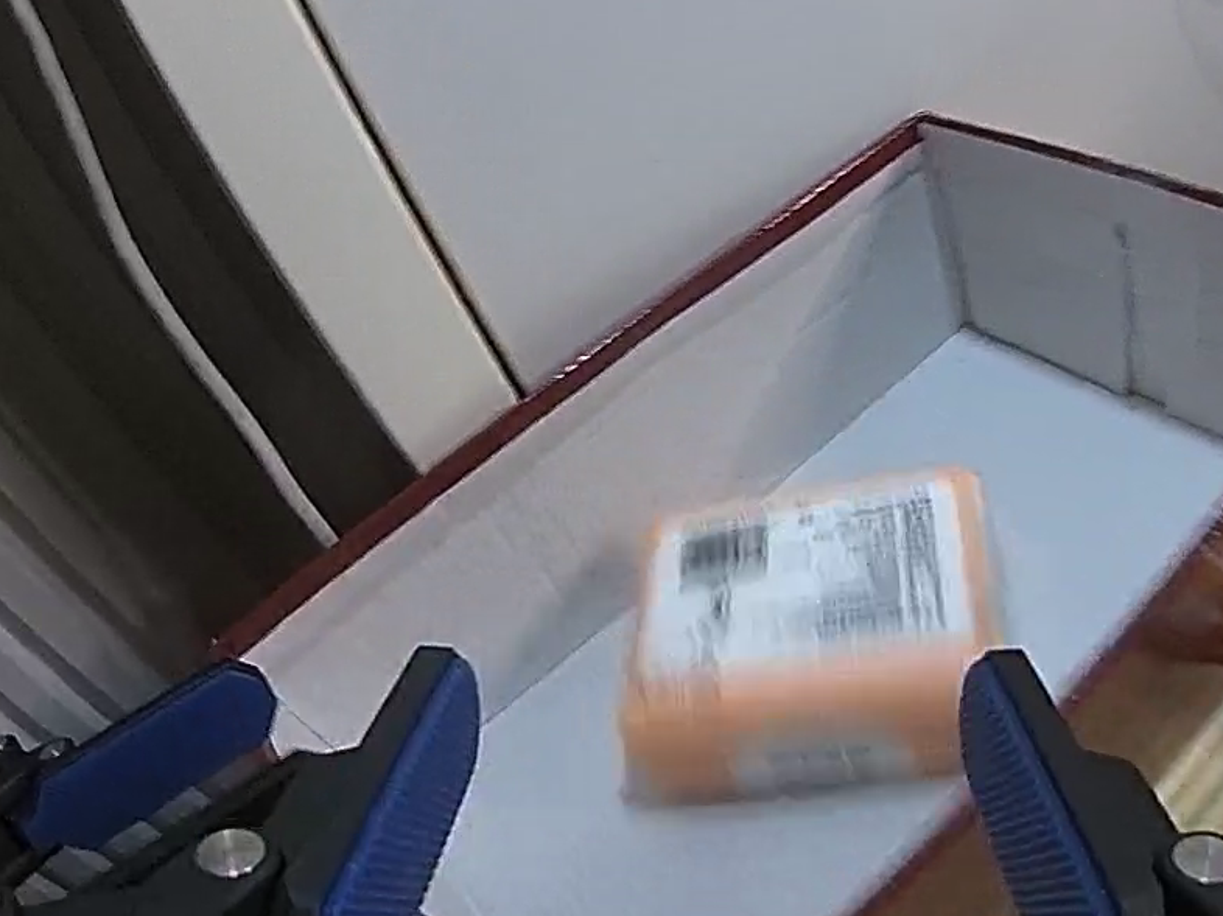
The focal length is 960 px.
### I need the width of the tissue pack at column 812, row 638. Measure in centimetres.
About 10.2 centimetres.

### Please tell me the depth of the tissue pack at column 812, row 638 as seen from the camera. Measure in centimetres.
About 24.7 centimetres.

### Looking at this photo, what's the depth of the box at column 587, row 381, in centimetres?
About 28.9 centimetres.

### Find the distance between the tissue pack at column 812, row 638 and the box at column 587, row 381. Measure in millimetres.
About 103 millimetres.

